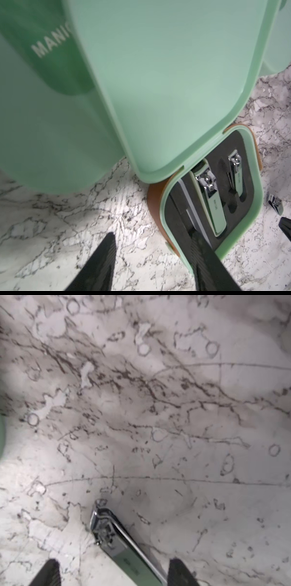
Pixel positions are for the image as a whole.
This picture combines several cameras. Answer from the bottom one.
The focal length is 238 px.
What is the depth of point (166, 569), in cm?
12.5
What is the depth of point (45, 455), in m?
0.110
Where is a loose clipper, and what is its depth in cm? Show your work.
Location: (125, 550)
Endpoints: (115, 562), (137, 544)
Size in the image = sqrt((137 - 115)^2 + (562 - 544)^2) = 28 px
Real size ≈ 1.3 cm
Distance = focal length * real size / size in the image = 238 * 1.3 / 28 = 11.1 cm
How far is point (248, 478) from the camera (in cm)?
11.5
